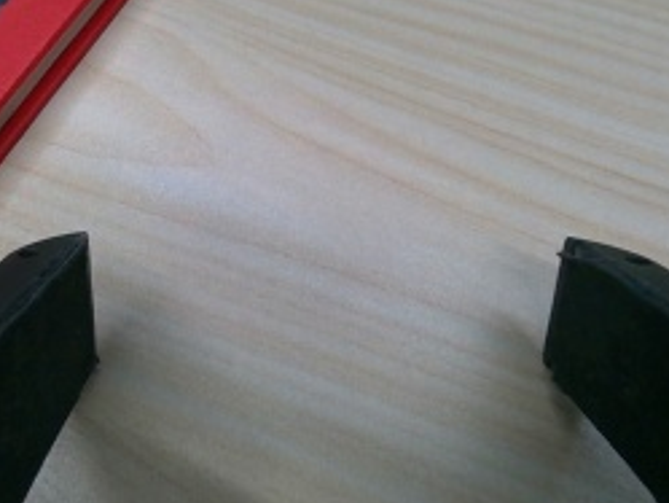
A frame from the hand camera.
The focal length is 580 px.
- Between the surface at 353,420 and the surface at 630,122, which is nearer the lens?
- the surface at 353,420
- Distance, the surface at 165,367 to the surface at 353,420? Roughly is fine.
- 3 cm
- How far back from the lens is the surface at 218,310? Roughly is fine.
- 10 cm
